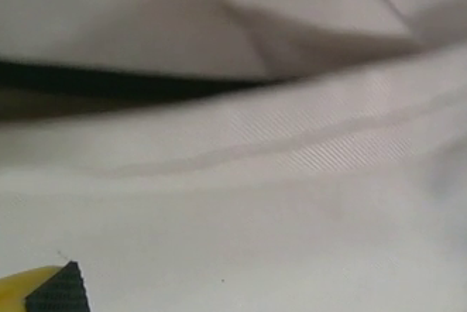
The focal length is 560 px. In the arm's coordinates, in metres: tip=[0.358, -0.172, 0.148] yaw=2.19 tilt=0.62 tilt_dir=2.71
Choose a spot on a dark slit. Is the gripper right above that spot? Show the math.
Dark slit: pixel (58, 85)
Where the gripper would land: (177, 185)
Gap right in the image: about -0.029 m
Gap up in the image: about 0.030 m
Image right, in the arm's axes = (cos(yaw), sin(yaw)) = (cos(2.19), sin(2.19)) = (-0.580, 0.814)
Image up, in the arm's axes = (-sin(yaw), cos(yaw)) = (-0.814, -0.580)
Move = gap right * image right + gap up * image up = -0.029 * (-0.580, 0.814) + 0.030 * (-0.814, -0.580) = (-0.008, -0.041) m
New position = tip + move = (0.358, -0.172) + (-0.008, -0.041) = (0.350, -0.213) m
Length of the move = sqrt((-0.008)^2 + (-0.041)^2) = 0.042 m
Lined up (within 0.02 m)? 0.042 >= 0.02, so no
